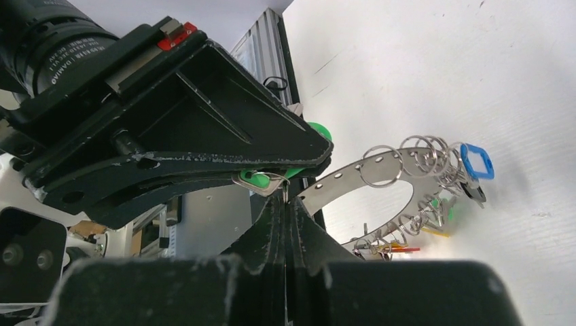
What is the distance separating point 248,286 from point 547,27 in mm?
361

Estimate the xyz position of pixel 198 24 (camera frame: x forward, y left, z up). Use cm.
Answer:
(69.5, 20.5, 32.4)

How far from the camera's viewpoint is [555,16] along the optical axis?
262 mm

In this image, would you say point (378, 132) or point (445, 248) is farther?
point (378, 132)

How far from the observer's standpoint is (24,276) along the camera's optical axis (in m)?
0.141

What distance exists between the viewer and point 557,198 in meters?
0.233

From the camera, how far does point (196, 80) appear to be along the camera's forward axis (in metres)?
0.146

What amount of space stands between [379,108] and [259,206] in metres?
0.266

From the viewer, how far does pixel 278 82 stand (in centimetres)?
57.1

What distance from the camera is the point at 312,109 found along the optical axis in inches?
18.87

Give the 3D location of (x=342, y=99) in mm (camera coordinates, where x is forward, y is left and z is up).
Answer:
(435, -86, 92)

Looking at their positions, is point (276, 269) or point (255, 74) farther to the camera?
point (255, 74)

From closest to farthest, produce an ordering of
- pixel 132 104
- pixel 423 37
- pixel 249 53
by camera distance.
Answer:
pixel 132 104, pixel 423 37, pixel 249 53

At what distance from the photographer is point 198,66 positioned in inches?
5.60

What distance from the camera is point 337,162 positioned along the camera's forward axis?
415mm

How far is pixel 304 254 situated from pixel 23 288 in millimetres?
150

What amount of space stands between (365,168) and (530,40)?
9.71 inches

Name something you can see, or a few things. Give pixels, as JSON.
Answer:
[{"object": "keyring", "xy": [381, 164]}, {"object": "thin small split ring", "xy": [284, 190]}, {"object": "blue key", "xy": [477, 163]}]
